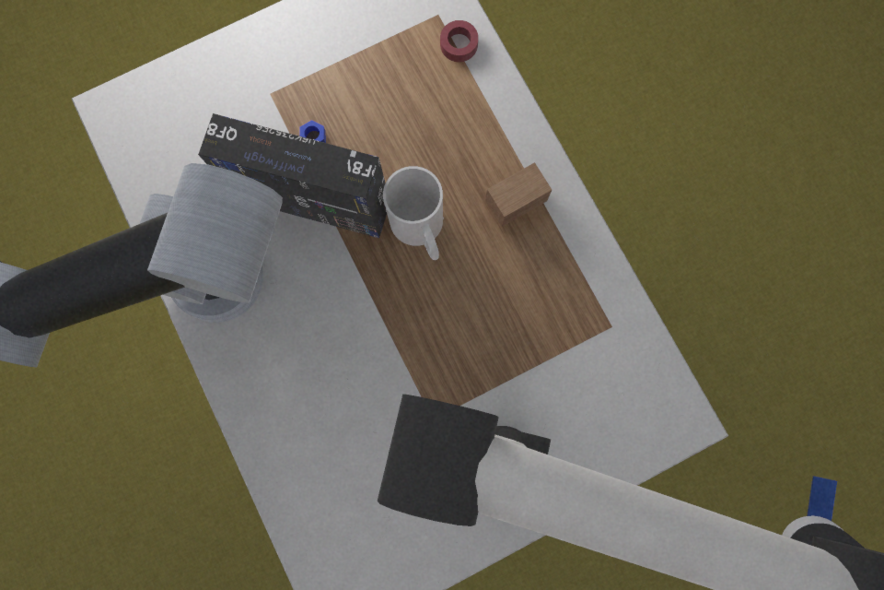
Depth of the box located at (302, 172) from the viewer in inches?

32.5 inches

Depth of the mug located at (414, 204) from the viewer in inches?

38.9 inches

Depth of the spot at pixel (524, 176) from the viewer in inches?

37.4 inches

Depth of the spot at pixel (126, 435) from the viewer in inches?

66.2 inches

Depth of the spot at pixel (689, 414) from the viewer in inches?

37.1 inches

